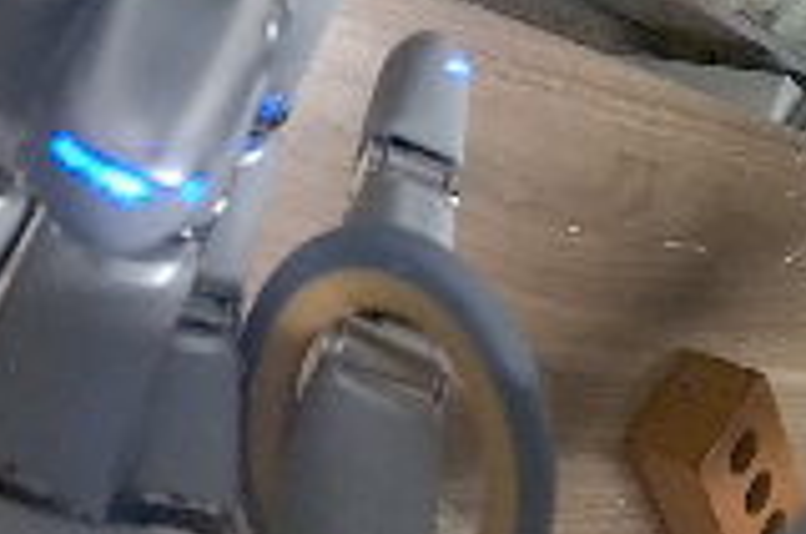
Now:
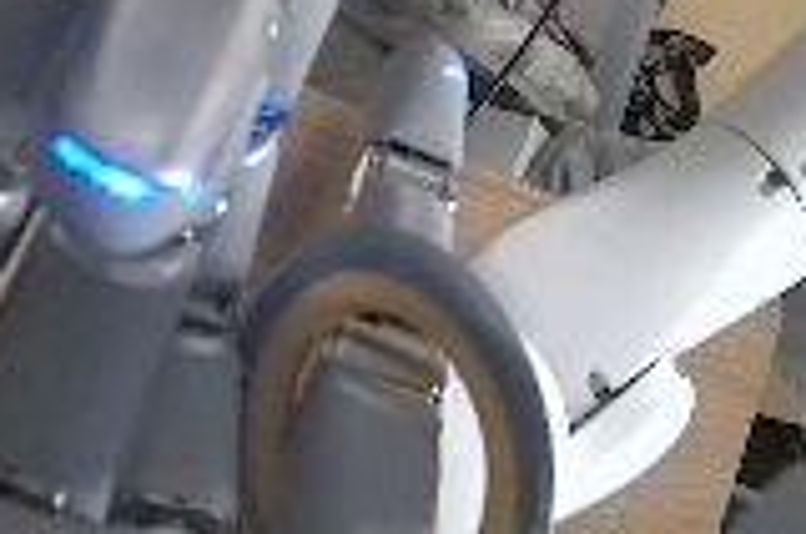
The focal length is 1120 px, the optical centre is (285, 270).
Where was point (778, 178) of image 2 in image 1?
moved
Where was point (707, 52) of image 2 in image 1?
out of view
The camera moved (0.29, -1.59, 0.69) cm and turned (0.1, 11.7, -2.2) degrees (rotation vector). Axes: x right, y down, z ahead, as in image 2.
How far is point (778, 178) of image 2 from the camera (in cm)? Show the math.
In image 1: it moved, so can't triangulate
Depth: about 37.8 cm
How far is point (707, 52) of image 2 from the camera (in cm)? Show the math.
In image 1: out of view, so can't triangulate
Depth: about 199.9 cm
